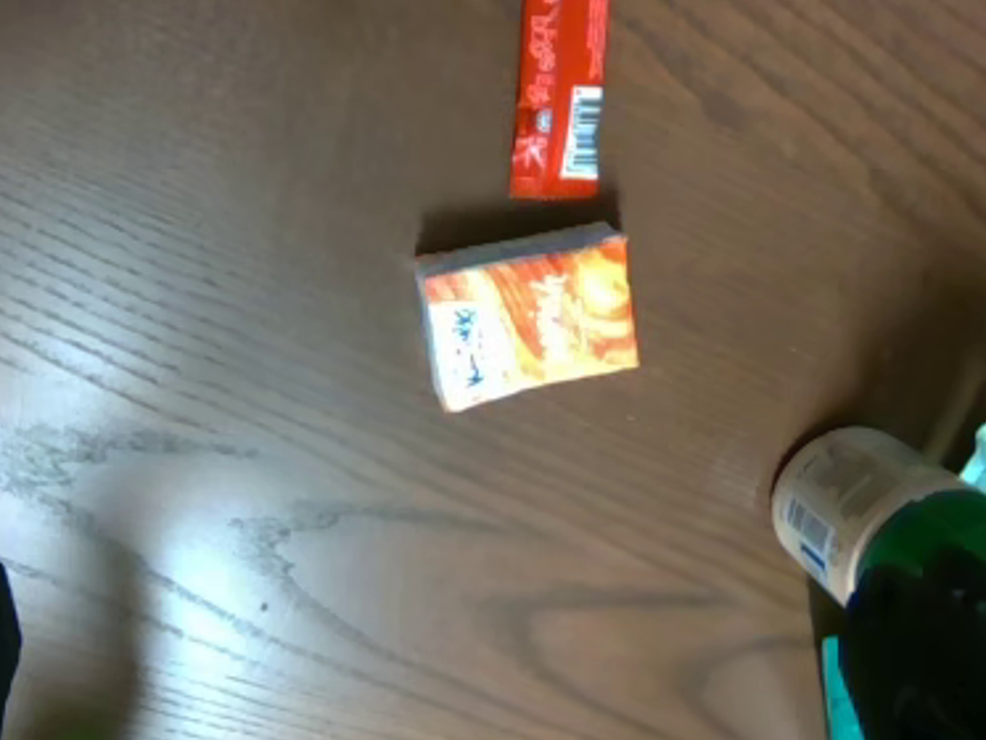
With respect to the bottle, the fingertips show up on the left side of the frame.
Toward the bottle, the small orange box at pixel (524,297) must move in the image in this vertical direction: down.
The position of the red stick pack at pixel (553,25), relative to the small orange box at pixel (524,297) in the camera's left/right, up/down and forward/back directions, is 0.4 inches right, 3.7 inches up and 0.1 inches back.
